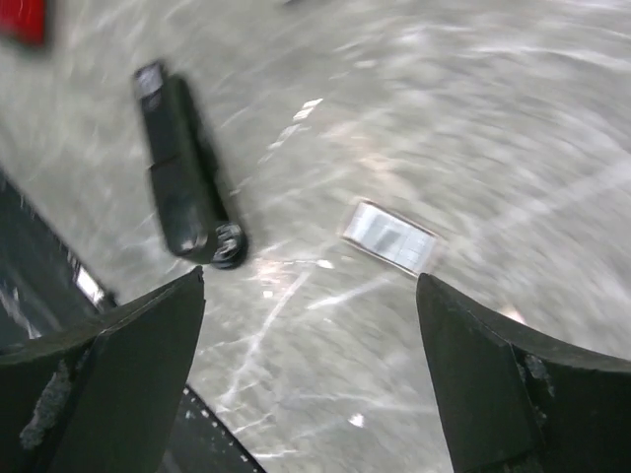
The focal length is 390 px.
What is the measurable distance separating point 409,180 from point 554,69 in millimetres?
116

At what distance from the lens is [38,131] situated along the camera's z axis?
32.0 cm

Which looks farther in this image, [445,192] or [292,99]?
[292,99]

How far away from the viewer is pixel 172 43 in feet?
0.99

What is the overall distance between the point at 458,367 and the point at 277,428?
0.20 meters

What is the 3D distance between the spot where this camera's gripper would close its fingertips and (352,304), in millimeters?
121

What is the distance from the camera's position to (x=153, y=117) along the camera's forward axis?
0.25 metres

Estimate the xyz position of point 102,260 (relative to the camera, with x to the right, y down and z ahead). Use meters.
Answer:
(-0.173, 0.020, 0.302)

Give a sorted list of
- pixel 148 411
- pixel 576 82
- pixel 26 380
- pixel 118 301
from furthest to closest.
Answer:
pixel 118 301 → pixel 576 82 → pixel 148 411 → pixel 26 380

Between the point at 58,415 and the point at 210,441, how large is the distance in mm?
239

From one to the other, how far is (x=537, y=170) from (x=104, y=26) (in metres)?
0.35

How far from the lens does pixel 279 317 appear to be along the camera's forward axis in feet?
0.89

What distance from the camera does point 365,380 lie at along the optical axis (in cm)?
25.9

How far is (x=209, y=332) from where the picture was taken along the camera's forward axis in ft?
0.92

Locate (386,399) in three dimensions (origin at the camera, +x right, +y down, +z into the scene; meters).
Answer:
(0.042, 0.109, 0.255)

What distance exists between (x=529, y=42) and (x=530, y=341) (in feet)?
0.80

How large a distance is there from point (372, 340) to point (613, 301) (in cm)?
15.0

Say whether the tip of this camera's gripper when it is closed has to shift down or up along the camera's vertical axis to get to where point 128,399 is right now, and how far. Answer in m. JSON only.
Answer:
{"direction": "down", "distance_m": 0.021}

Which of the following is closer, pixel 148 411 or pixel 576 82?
pixel 148 411

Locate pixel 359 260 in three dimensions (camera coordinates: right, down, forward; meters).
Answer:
(0.025, 0.018, 0.264)

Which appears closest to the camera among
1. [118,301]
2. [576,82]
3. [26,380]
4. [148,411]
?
[26,380]

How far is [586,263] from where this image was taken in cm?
23.8

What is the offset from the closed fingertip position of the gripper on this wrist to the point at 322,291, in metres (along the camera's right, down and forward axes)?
(0.005, 0.021, 0.118)

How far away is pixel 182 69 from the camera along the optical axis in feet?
0.98

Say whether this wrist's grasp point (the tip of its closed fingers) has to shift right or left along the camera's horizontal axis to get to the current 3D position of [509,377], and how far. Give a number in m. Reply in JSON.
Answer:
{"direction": "right", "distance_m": 0.042}

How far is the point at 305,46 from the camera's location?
0.28 metres

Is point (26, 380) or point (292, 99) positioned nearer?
point (26, 380)
